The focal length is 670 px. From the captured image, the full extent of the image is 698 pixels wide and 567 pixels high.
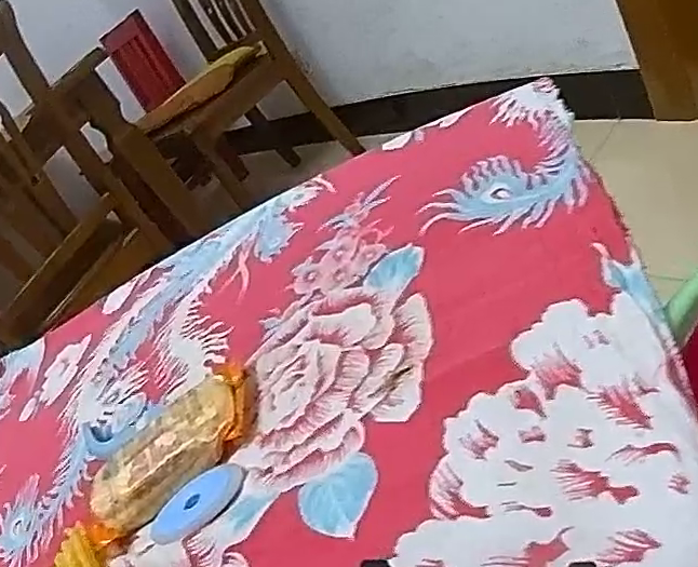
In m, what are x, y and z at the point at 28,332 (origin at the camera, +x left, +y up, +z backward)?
(0.620, -0.065, -1.173)

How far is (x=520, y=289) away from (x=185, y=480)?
0.563 ft

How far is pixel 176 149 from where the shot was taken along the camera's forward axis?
1725 millimetres

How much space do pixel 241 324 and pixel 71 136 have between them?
0.963 m

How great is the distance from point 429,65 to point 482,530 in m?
1.660

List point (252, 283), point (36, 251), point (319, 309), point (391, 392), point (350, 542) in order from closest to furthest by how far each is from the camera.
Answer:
point (350, 542)
point (391, 392)
point (319, 309)
point (252, 283)
point (36, 251)

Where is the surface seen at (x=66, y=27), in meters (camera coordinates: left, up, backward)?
(1.192, 1.085, -2.432)

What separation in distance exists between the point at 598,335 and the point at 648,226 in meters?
0.987

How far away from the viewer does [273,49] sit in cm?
179.1

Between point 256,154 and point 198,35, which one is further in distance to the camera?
point 256,154

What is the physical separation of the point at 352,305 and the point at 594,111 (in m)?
1.317

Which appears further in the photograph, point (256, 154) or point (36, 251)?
point (256, 154)

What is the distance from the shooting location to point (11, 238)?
115.5 cm

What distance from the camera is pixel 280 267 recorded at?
0.405 meters

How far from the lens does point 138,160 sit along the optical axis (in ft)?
4.675

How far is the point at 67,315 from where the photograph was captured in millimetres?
1197

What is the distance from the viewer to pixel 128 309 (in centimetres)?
51.3

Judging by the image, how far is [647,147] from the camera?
127.6 centimetres

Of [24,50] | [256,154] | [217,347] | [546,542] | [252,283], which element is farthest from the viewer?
[256,154]

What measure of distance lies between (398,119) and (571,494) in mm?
1848

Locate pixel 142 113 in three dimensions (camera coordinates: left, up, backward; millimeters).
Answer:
(851, 704, -2559)

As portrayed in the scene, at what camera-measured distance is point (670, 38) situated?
1175 millimetres

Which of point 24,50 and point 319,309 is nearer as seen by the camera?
point 319,309
